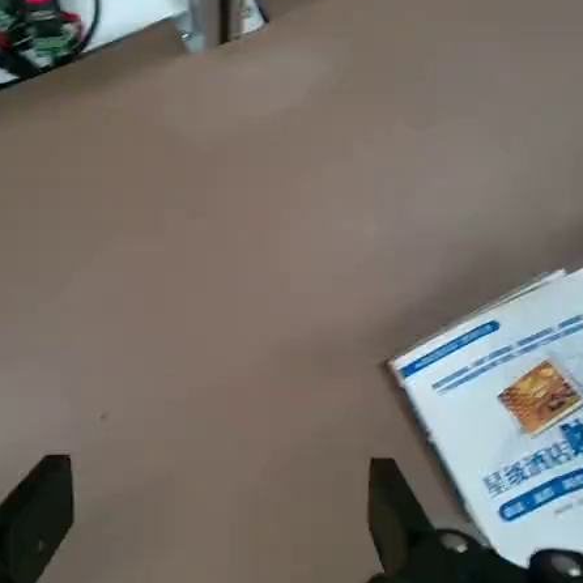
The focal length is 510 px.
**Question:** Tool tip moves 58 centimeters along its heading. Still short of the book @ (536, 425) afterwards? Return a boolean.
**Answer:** False

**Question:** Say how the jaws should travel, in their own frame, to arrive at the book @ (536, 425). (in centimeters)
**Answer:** 24 right, 9 down, 26 forward

